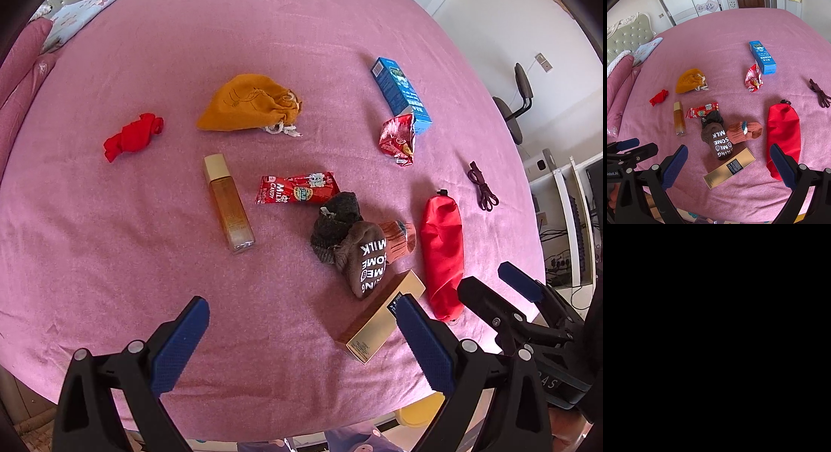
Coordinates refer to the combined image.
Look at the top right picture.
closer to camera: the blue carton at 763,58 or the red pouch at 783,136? the red pouch
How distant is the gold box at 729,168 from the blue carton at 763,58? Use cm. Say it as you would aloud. thirty-five centimetres
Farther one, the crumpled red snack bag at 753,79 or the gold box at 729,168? the crumpled red snack bag
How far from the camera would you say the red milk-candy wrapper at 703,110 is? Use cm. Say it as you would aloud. thirty-two centimetres
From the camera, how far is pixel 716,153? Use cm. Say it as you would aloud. twenty-four centimetres
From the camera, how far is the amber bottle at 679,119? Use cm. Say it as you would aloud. thirty-three centimetres
